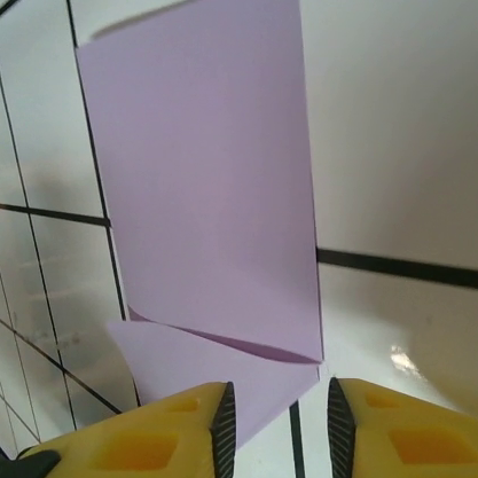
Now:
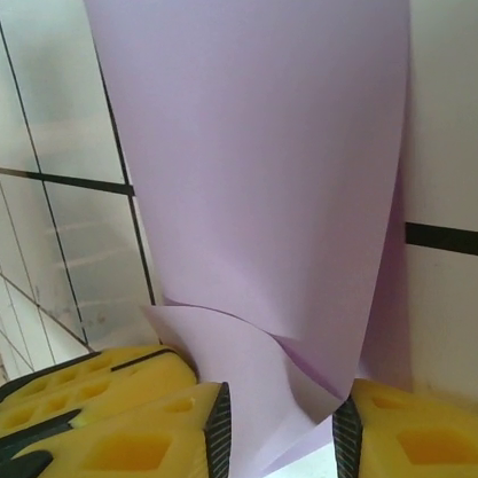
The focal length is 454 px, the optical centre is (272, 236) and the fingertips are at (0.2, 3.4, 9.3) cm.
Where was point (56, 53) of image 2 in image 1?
[49, 99]
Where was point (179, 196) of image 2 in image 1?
[148, 230]
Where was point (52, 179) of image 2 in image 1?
[37, 212]
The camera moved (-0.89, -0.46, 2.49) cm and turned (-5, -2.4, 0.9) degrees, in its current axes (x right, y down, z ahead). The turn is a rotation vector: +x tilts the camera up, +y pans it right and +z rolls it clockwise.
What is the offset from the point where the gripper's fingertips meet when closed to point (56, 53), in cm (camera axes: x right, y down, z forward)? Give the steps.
Match in image 1: (49, 99)
Lens distortion: small
Without the rotation = (49, 99) rotated by (5, 2.4, -0.9) degrees = (63, 61)
Shift in y = 61 - 53 = 8 px, too small to triangulate
Depth ≈ 17.0 cm
Right of the camera = (x - centre x) * depth / focal length = (56 - 272) * 17.0 / 454 = -8.1 cm
Down from the camera = (y - centre y) * depth / focal length = (53 - 236) * 17.0 / 454 = -6.9 cm
From the fingertips = (right, down, depth) - fingertips = (-8.1, -6.9, 17.0) - (0.2, 3.4, 9.3) = (-8.3, -10.3, 7.7) cm
Between the fingers? no
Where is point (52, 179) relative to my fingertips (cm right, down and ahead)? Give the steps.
Match in image 1: (37, 212)
Lens distortion: small
Without the rotation = (37, 212) rotated by (5, 2.4, -0.9) degrees = (58, 176)
Shift in x = 58 - 52 = 6 px, too small to triangulate
Depth ≈ 22.0 cm
Right of the camera = (x - centre x) * depth / focal length = (52 - 272) * 22.0 / 454 = -10.7 cm
Down from the camera = (y - centre y) * depth / focal length = (179 - 236) * 22.0 / 454 = -2.8 cm
From the fingertips = (right, down, depth) - fingertips = (-10.7, -2.8, 22.0) - (0.2, 3.4, 9.3) = (-10.9, -6.2, 12.7) cm
Between the fingers? no
